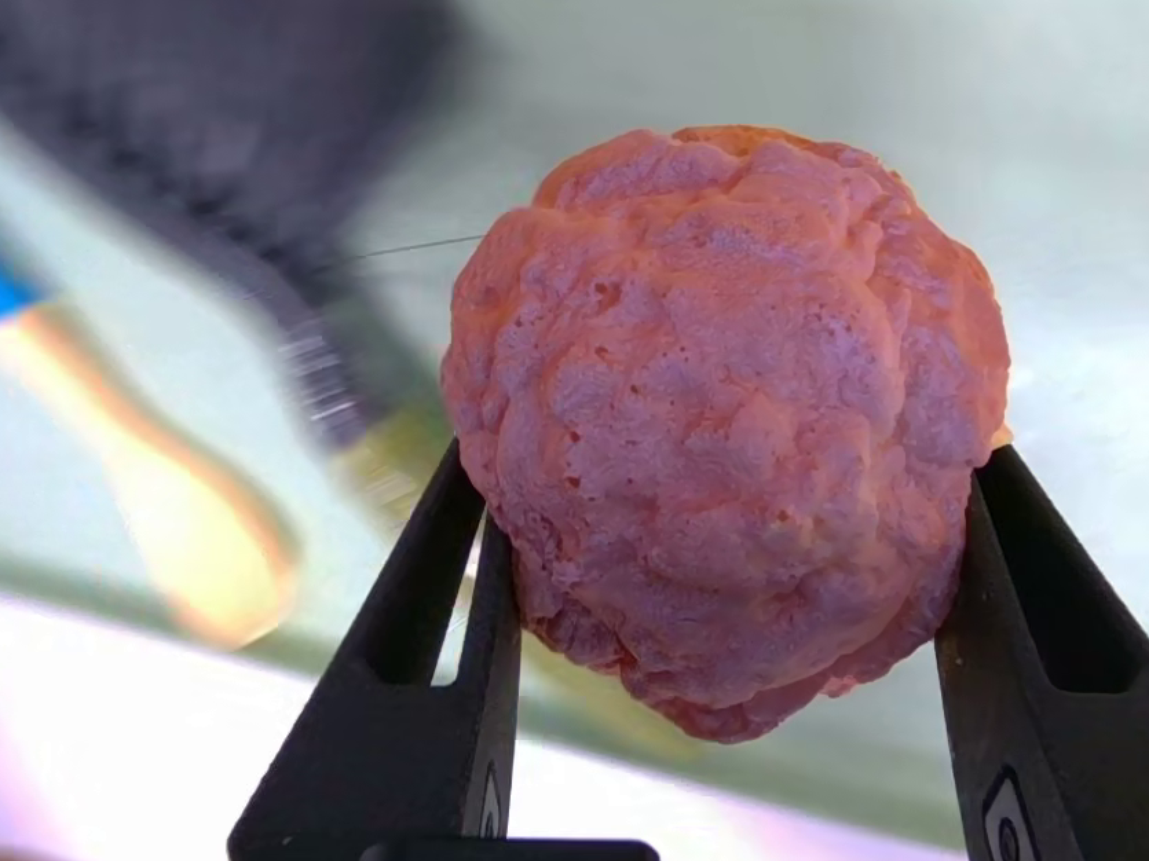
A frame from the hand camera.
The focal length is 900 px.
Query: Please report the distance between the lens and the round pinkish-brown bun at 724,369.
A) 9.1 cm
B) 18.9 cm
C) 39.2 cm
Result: A) 9.1 cm
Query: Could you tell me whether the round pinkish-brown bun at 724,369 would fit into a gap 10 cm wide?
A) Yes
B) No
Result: A) Yes
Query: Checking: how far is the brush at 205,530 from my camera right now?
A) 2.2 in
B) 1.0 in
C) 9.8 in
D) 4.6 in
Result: C) 9.8 in
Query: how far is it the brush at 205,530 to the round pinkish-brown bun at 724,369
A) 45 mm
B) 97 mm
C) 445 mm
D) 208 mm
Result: D) 208 mm
